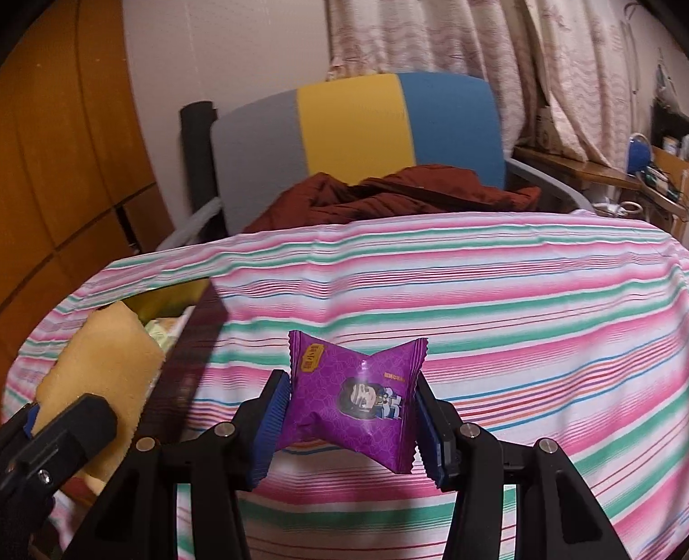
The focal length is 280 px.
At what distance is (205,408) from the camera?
200 mm

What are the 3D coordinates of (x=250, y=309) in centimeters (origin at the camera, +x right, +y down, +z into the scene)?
(-10.8, 3.2, 30.6)

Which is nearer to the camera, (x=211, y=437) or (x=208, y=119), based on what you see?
(x=211, y=437)

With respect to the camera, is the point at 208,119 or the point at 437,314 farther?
the point at 208,119

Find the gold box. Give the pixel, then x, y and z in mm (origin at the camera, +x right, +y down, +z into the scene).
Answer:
(167, 298), at (-233, 20, 312)

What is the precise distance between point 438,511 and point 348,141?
0.998m

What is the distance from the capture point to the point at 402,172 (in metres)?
0.604

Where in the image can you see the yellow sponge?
(104, 366)

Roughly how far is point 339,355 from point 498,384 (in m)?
0.147

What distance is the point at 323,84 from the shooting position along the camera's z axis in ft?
2.792

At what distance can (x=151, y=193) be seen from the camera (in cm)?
115.1

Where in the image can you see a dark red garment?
[393, 190]

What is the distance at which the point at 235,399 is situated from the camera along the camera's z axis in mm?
204

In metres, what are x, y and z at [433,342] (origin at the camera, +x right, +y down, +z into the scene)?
(0.076, 0.053, 0.227)

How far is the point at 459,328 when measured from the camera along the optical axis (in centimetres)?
23.6

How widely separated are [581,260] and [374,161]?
0.766m

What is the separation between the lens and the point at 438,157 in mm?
892

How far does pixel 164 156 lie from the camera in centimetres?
114.0

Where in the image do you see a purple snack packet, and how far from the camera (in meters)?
[356,398], 0.094 meters

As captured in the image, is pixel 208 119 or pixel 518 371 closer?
pixel 518 371

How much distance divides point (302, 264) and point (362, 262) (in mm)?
81
